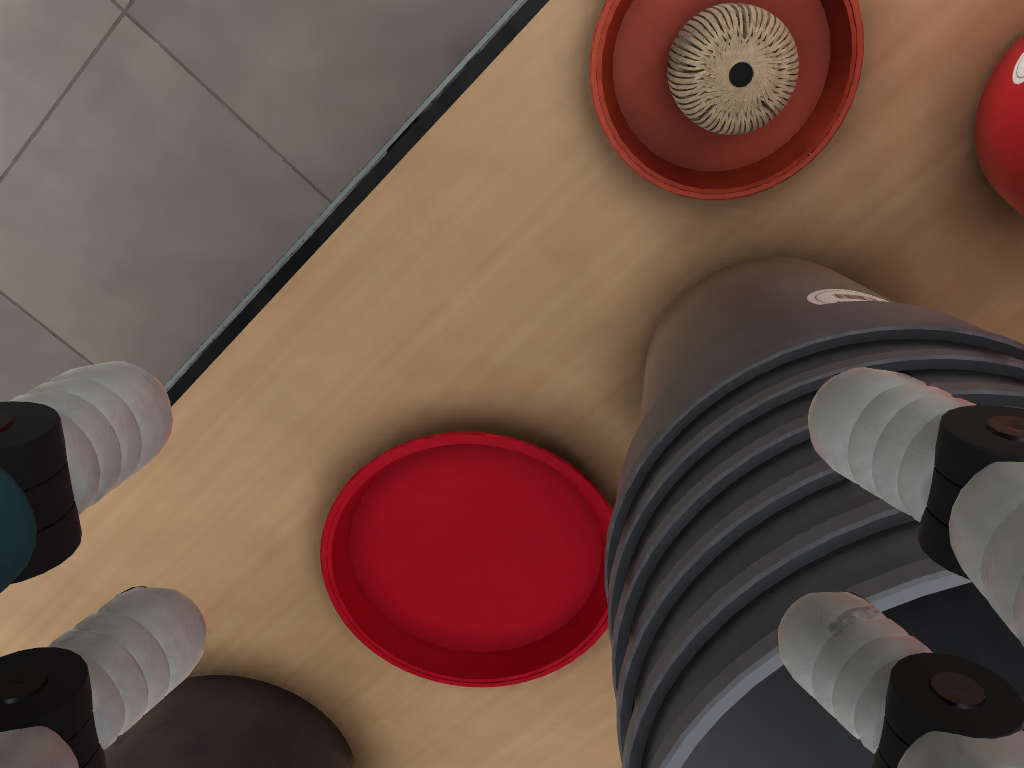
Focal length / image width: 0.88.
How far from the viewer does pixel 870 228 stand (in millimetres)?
648

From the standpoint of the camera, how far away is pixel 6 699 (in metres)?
0.113

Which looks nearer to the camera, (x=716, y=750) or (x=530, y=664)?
(x=716, y=750)

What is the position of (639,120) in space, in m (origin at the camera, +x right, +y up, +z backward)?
(0.087, 0.180, -0.618)

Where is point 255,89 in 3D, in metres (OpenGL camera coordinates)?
(-0.338, 0.388, -1.193)

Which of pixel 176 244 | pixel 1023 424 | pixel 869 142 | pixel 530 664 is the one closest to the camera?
pixel 1023 424

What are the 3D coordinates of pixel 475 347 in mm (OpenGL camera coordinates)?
(-28, 28, -700)

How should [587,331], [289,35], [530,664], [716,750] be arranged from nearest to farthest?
[716,750], [587,331], [530,664], [289,35]

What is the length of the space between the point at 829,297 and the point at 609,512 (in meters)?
0.278

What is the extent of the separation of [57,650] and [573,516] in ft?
2.113

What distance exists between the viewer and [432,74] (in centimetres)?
117.6

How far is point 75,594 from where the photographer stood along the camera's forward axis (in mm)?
817

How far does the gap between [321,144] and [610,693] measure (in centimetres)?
79.9

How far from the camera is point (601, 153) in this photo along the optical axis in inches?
24.97

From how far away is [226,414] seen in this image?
2.406 ft

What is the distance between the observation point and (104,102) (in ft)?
3.966

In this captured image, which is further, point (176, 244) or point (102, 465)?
point (176, 244)

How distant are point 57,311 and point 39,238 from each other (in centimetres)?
11.1

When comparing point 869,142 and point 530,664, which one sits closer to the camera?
point 869,142

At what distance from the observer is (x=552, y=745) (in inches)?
34.18

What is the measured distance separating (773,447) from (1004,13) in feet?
1.351

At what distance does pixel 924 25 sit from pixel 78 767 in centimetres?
64.2

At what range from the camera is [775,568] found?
0.299m
